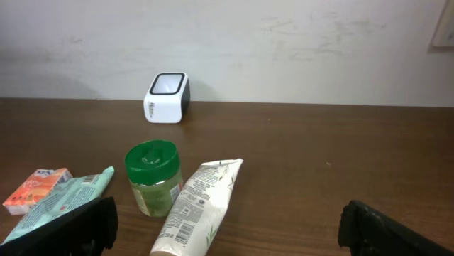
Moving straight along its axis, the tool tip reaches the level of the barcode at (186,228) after 10.2 centimeters.
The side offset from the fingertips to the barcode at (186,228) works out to 4.0 centimeters to the left.
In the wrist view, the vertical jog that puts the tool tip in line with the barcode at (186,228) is 12.4 centimeters down.
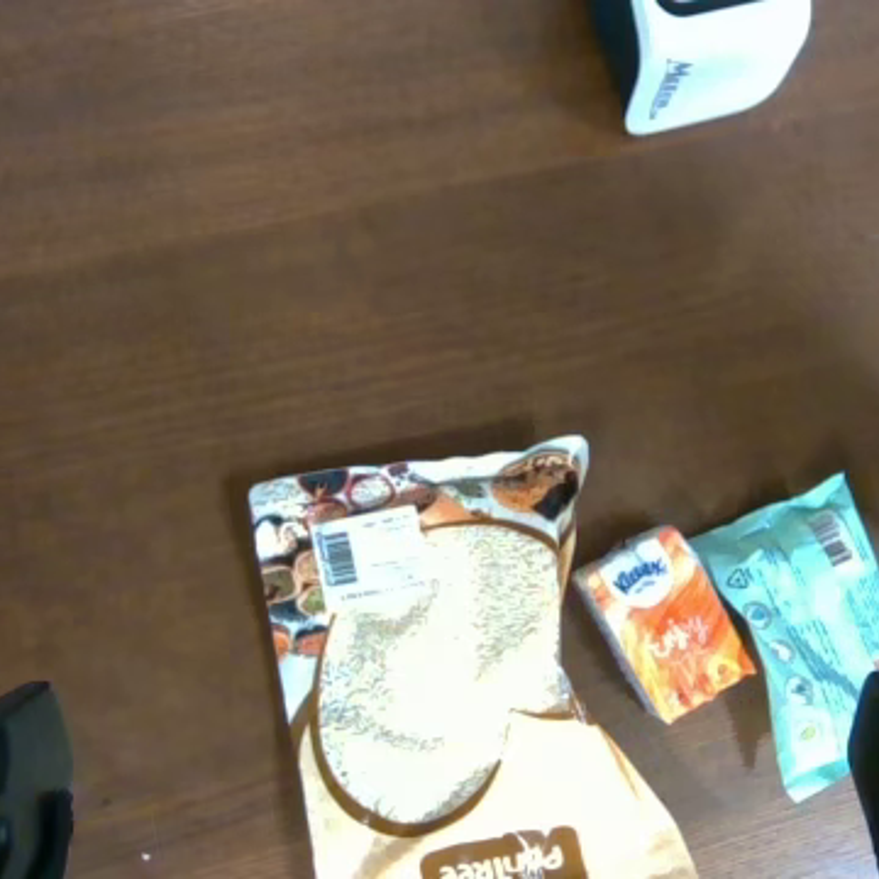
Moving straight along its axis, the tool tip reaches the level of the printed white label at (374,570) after 22.3 centimeters.
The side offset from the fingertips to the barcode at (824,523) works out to 16.4 centimeters to the right.
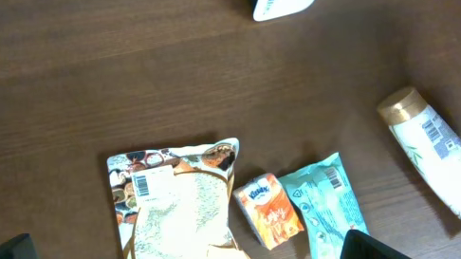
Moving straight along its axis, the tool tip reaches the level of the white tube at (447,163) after 25.3 centimeters.
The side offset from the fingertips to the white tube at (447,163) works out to 31.5 centimeters to the right.
